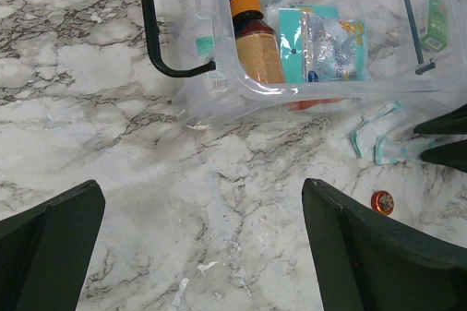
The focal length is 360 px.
Query: If you cut out the teal packet seen at (x=295, y=41) and the sachets seen at (x=377, y=137) and pasted them in a row reversing their left-to-right order, which would be leftmost, the teal packet seen at (x=295, y=41) or the sachets seen at (x=377, y=137)?
Result: The sachets.
Query: Suppose a straight sweep across the picture passes the orange-capped brown bottle seen at (x=254, y=51) and then the coin seen at (x=382, y=202). Does it end on the right or left side?
Result: Right.
Query: Would a rightward swipe starting at the sachets seen at (x=377, y=137), as seen by the camera, head toward the kit seen at (x=197, y=72)?
Result: No.
Query: Would the sachets seen at (x=377, y=137) need a longer hook than the kit seen at (x=197, y=72) to pull it in to the camera?
Result: Yes.
Query: After swapping the teal packet seen at (x=295, y=41) with the coin seen at (x=382, y=202), is the teal packet seen at (x=295, y=41) on the right or left side of the coin seen at (x=382, y=202), as seen by the camera?
Result: Right.
